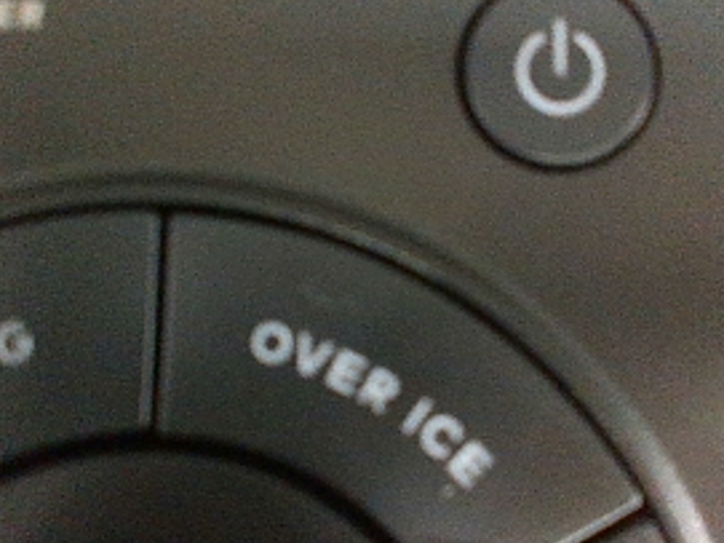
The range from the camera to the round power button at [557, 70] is 5.0 cm.
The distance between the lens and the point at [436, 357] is 4.8 cm.
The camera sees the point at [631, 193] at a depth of 5.0 cm.
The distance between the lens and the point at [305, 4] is 5.0 cm.
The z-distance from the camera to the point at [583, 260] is 5.0 cm.
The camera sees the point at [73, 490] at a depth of 4.7 cm.
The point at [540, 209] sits 5.0 cm from the camera.
